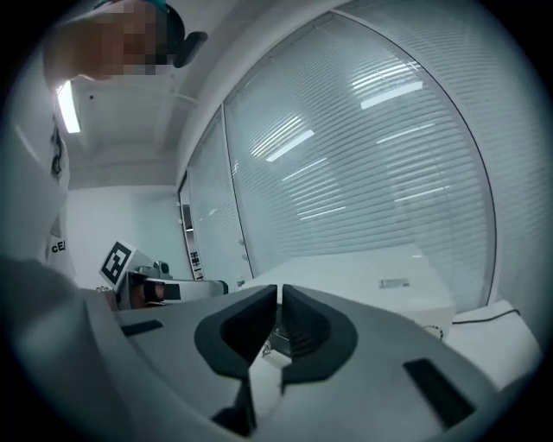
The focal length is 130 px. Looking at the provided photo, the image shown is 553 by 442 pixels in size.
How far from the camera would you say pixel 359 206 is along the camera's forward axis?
0.366 m

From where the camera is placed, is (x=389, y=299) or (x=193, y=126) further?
(x=193, y=126)

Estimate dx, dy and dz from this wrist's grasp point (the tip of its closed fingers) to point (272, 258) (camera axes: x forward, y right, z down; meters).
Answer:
(0.529, -0.016, 0.137)

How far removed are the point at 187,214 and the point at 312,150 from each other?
236.5 centimetres

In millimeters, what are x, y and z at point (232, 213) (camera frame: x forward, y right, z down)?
(822, -289, -45)

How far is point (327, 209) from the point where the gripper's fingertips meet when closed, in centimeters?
38.9

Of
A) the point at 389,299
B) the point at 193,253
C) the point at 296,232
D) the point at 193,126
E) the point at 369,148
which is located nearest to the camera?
the point at 389,299

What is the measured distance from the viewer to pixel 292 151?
1.650 ft

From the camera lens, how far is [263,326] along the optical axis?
0.079 meters

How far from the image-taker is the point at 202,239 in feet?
4.161

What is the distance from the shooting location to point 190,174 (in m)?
1.483

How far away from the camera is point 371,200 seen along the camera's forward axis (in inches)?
13.47

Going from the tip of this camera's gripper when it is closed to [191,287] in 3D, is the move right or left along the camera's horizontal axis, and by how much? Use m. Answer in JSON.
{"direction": "left", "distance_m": 0.098}

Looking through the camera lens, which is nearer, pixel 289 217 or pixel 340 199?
pixel 340 199

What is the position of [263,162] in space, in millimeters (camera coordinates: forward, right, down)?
(614, -66, -288)

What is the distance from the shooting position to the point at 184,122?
166.5cm

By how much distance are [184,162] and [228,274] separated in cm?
170.5

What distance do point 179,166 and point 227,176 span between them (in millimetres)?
1760

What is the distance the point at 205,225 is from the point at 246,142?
0.887 meters

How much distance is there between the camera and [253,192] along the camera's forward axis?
0.680m

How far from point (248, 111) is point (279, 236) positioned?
2.567 ft

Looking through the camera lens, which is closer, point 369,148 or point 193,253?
point 369,148

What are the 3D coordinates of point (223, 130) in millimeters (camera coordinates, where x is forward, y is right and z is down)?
(837, -411, -686)

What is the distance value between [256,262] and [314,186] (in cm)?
51.2

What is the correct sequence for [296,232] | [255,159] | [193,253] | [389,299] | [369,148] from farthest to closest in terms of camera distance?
1. [193,253]
2. [255,159]
3. [296,232]
4. [369,148]
5. [389,299]

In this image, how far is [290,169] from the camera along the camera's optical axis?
519 mm

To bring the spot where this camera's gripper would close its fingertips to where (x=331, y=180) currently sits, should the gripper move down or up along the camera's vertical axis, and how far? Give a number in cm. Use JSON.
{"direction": "up", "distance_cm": 18.9}
